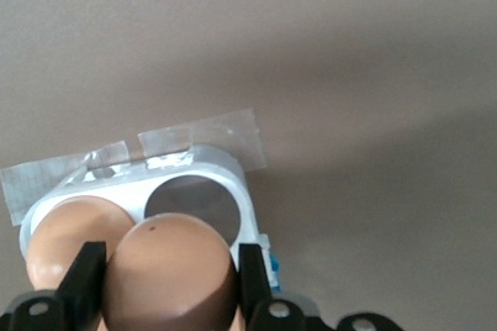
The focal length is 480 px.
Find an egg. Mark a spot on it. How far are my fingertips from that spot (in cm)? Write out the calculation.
Where the fingertips would meet: pixel (173, 269), depth ≈ 16.4 cm
Egg: pixel (83, 217), depth ≈ 18.9 cm
Ahead = object depth − fingertip depth = 18.9 − 16.4 = 2.5 cm
Right of the fingertips ≈ -3.8 cm
Down from the fingertips ≈ -1.1 cm
Straight-line distance = √(ahead² + right² + down²) = √(2.5² + (-3.8)² + (-1.1)²) = 4.7 cm
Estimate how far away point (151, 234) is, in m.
0.158
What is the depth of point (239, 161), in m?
0.232
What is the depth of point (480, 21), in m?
0.214
